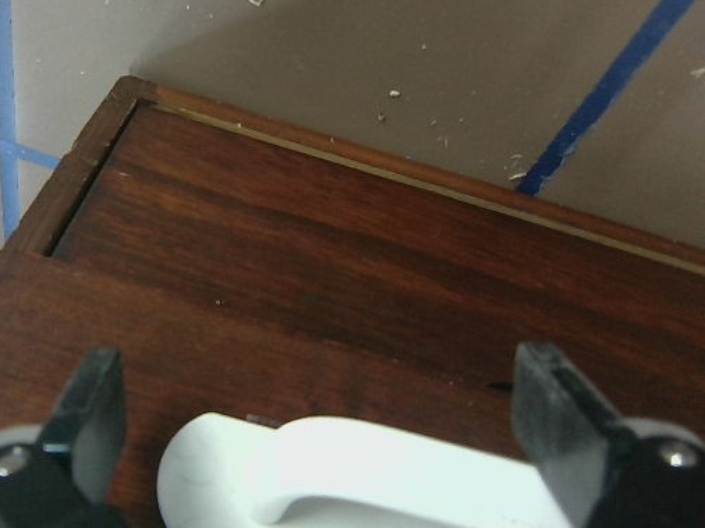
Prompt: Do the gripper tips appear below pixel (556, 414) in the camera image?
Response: no

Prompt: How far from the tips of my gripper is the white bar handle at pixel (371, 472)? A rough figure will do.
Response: 2in

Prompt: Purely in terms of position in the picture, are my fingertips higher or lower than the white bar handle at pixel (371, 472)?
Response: higher

